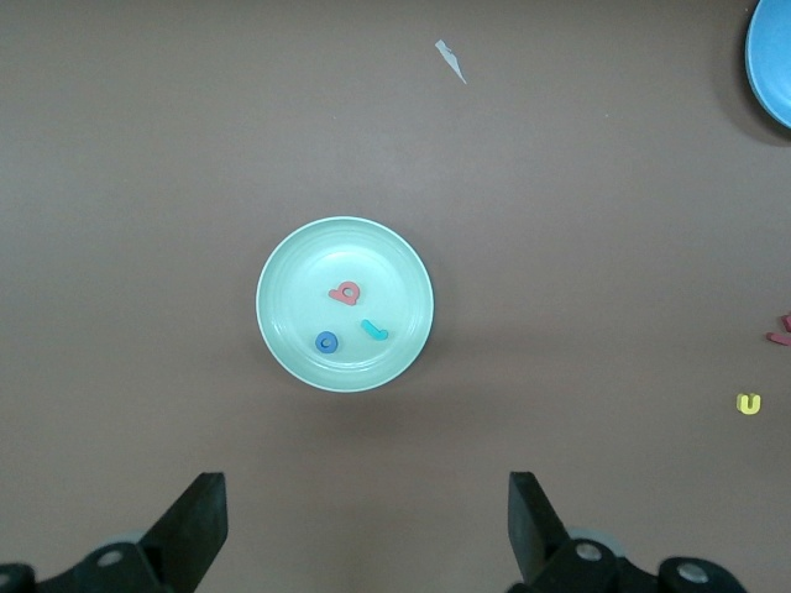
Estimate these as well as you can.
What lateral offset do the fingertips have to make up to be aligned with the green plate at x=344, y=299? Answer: 5.3 centimetres to the left
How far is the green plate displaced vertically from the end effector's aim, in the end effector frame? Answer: 3.1 centimetres up
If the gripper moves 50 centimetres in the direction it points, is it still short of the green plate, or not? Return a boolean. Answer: false
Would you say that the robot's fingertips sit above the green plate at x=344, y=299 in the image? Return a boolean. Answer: false
